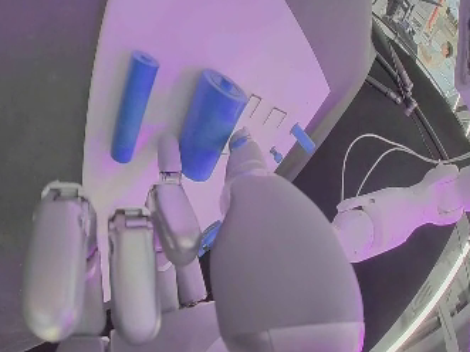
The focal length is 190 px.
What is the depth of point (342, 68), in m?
0.293
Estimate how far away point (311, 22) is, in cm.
14.9
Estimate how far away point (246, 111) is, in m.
0.158
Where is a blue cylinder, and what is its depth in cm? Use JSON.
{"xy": [216, 107], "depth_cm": 10.9}
